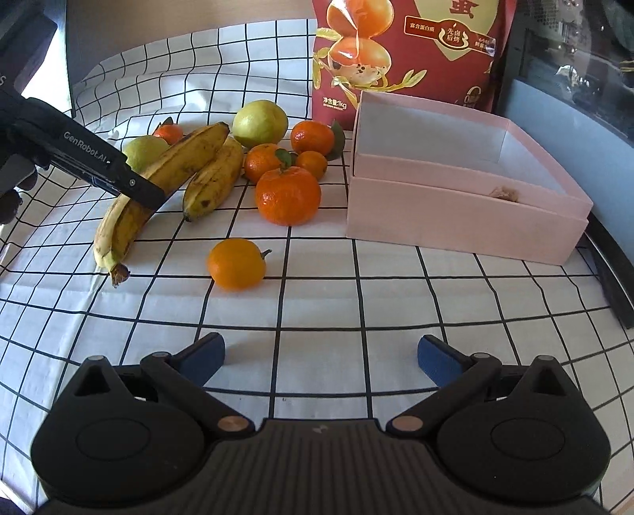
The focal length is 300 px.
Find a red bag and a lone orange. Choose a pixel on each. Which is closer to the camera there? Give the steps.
Red bag: at (416, 52), depth ≈ 26.7 cm
Lone orange: at (237, 263), depth ≈ 16.2 cm
Compare the depths: 16.2 < 26.7
Closer: lone orange
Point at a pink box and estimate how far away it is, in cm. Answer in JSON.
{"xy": [468, 206], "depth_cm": 17.7}
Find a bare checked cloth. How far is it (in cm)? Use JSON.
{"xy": [356, 309], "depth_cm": 17.0}
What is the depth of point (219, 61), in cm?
37.0
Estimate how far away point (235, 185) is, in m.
0.268
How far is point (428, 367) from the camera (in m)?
0.119
